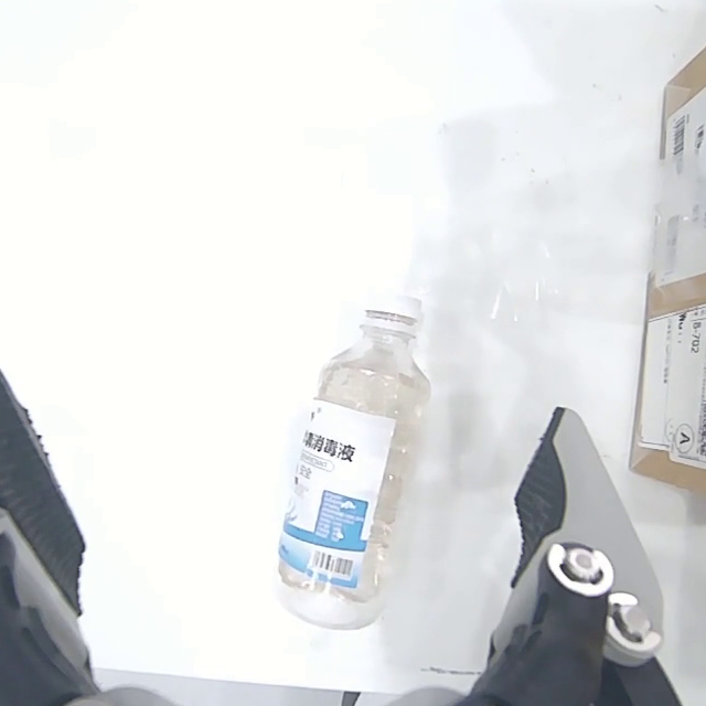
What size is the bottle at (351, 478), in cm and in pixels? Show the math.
Real size ≈ 18.0 cm
Endpoints: (319, 625), (392, 296)
Size in the image = √((392 - 319)² + (625 - 296)²) = 337 px
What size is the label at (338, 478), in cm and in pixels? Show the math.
Real size ≈ 9.0 cm
Endpoints: (314, 581), (354, 410)
Size in the image = √((354 - 314)² + (581 - 410)²) = 176 px
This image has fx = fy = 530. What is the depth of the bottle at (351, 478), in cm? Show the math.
Depth = focal length × real size / size in the image = 530 × 18.0 / 337 = 28.3 cm
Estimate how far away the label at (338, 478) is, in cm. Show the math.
Depth = focal length × real size / size in the image = 530 × 9.0 / 176 = 27.1 cm
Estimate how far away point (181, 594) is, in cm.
35.0
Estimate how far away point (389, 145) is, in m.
0.330
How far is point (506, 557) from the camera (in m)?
0.329
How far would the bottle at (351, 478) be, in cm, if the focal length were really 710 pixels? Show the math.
Depth = focal length × real size / size in the image = 710 × 18.0 / 337 = 37.9 cm
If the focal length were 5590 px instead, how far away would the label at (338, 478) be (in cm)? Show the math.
Depth = focal length × real size / size in the image = 5590 × 9.0 / 176 = 285.9 cm
